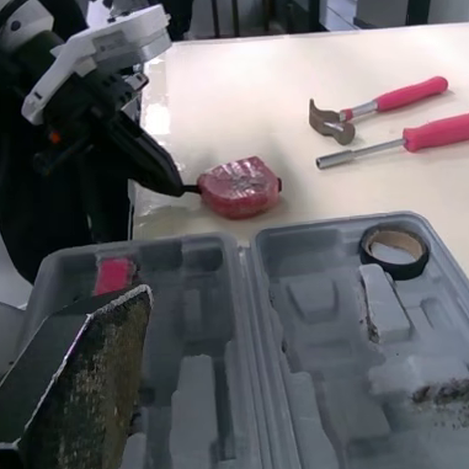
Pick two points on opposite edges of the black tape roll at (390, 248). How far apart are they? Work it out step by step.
Physical size ~ 4.4 cm
Endpoints: (363, 234), (424, 267)
Size in pixels = sqrt((424 - 363)**2 + (267 - 234)**2) = 69 px
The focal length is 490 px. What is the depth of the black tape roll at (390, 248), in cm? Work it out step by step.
Depth = focal length * physical size / size in pixels = 490 * 4.4 / 69 = 31.2 cm
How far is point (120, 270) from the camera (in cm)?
29.0
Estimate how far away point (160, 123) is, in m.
0.50
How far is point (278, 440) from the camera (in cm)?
21.4
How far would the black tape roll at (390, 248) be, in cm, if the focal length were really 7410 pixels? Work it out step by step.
Depth = focal length * physical size / size in pixels = 7410 * 4.4 / 69 = 472.5 cm
